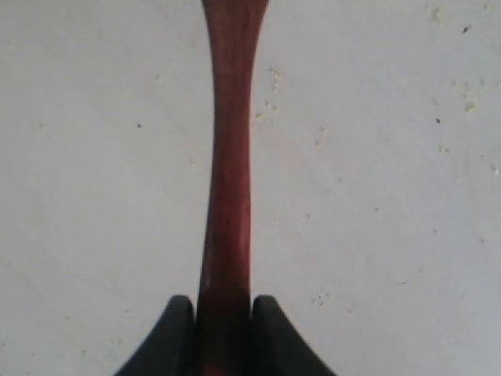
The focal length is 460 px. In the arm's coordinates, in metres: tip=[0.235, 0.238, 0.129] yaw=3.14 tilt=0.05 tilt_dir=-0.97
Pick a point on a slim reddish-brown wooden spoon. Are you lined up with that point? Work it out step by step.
Slim reddish-brown wooden spoon: pixel (227, 180)
Where the gripper would land: (221, 329)
Gap right in the image ≈ 0.001 m
Gap up in the image ≈ 0.040 m
Image right, in the arm's axes = (cos(yaw), sin(yaw)) = (cos(3.14), sin(3.14)) = (-1.000, 0.002)
Image up, in the arm's axes = (-sin(yaw), cos(yaw)) = (-0.002, -1.000)
Move = gap right · image right + gap up · image up = 0.001 · (-1.000, 0.002) + 0.040 · (-0.002, -1.000) = (-0.001, -0.040) m
Target = tip + move = (0.235, 0.238) + (-0.001, -0.040) = (0.234, 0.198) m
Distance to move = √((-0.001)² + (-0.040)²) = 0.040 m
Lined up (within 0.02 m)? 0.040 ≥ 0.02, so no
